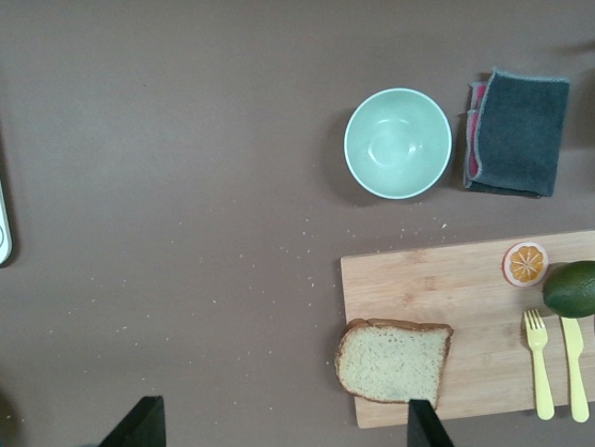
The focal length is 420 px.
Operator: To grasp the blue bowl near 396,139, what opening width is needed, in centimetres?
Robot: ~11.9 cm
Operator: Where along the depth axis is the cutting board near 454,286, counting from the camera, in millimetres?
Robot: ~531 mm
